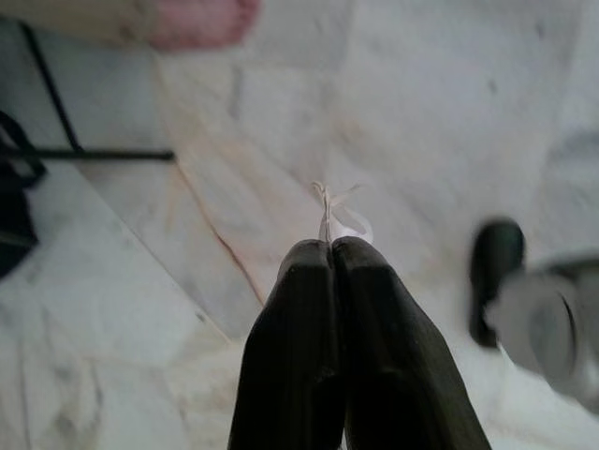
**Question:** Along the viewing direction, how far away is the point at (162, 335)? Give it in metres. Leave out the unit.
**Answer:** 0.733

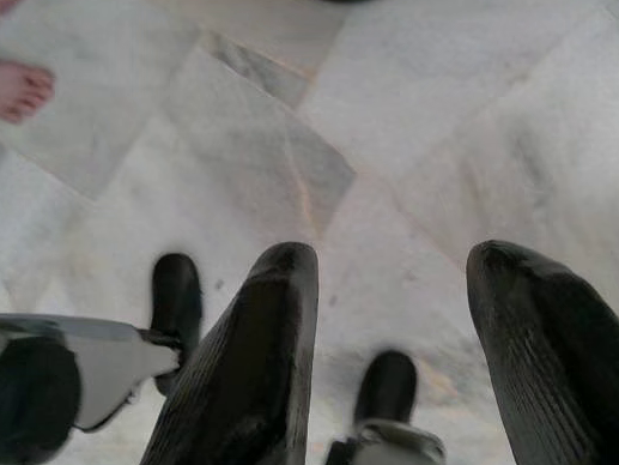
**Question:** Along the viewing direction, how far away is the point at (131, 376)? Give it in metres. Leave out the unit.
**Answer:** 0.469

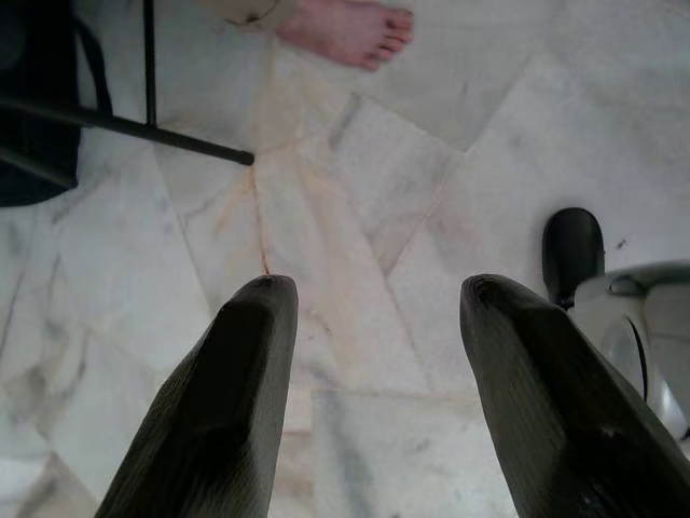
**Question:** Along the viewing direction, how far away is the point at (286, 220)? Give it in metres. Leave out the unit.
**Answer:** 0.695

